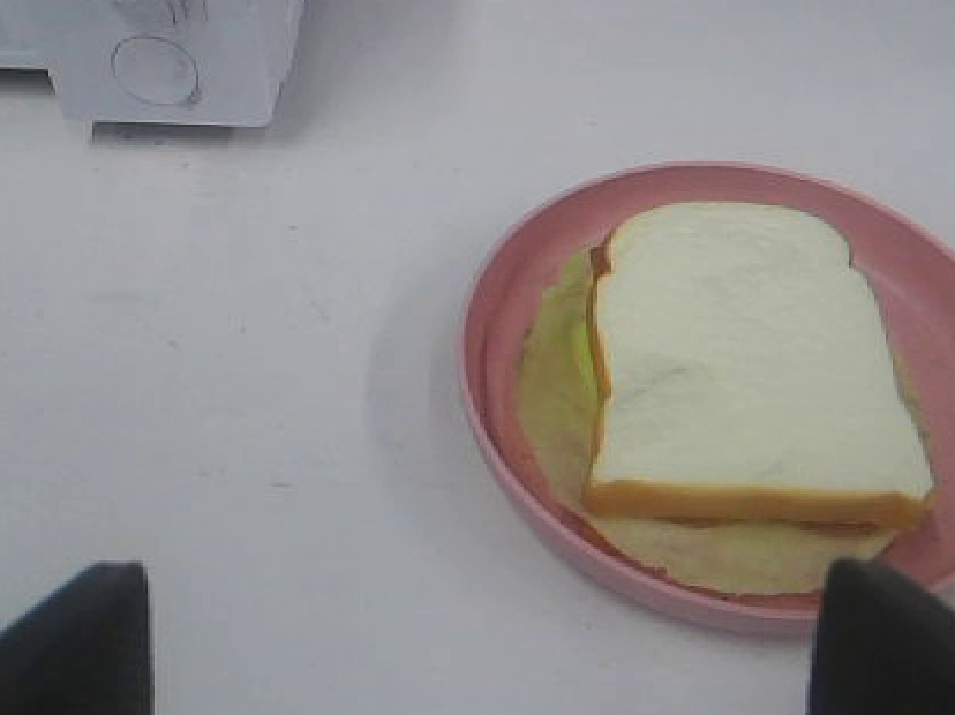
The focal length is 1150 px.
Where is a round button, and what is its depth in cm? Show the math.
Position in the image: (155, 72)
Opposite edges: (114, 71), (197, 71)
Span in pixels = 197 − 114 = 83 px
True span ≈ 3.5 cm
Depth = focal length × true span / span in pixels = 1150 × 3.5 / 83 = 48.5 cm
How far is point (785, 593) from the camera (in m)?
0.381
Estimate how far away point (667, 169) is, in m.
0.492
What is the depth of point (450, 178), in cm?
52.7
